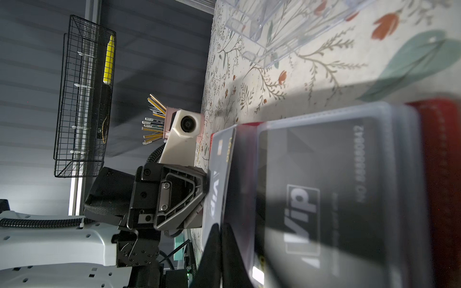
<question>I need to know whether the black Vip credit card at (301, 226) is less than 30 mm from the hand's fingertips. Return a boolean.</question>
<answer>False</answer>
